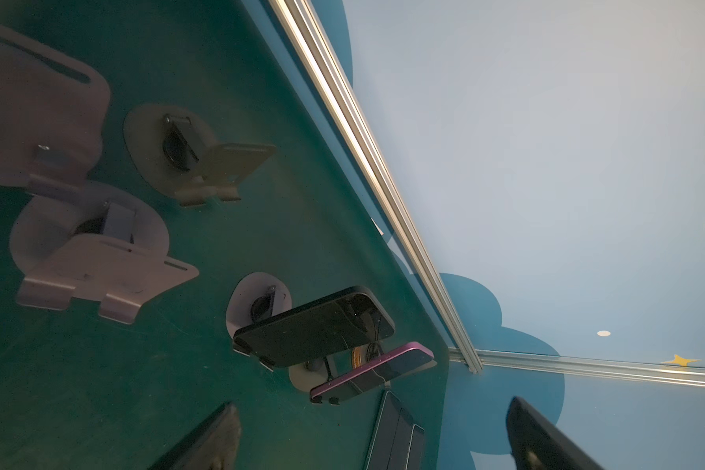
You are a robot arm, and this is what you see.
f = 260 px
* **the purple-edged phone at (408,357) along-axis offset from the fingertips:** 15 centimetres.
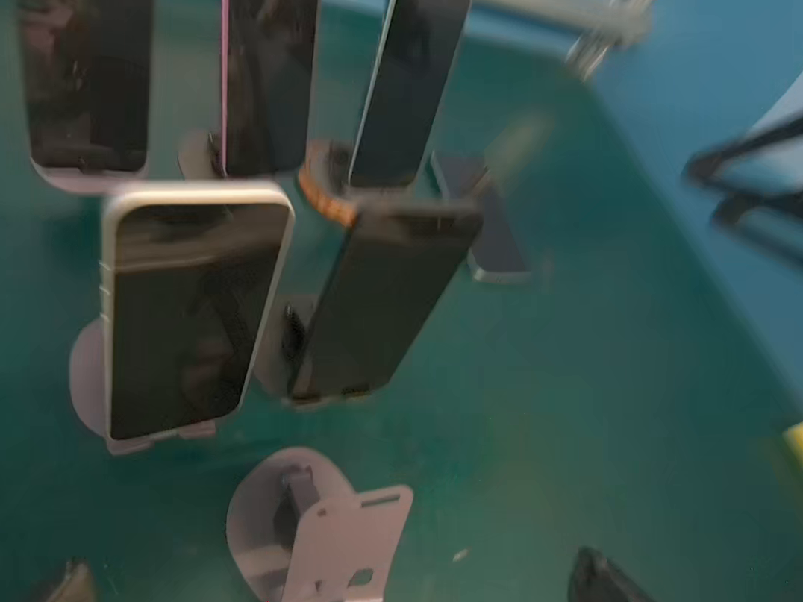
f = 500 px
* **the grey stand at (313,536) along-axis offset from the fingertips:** 9 centimetres.
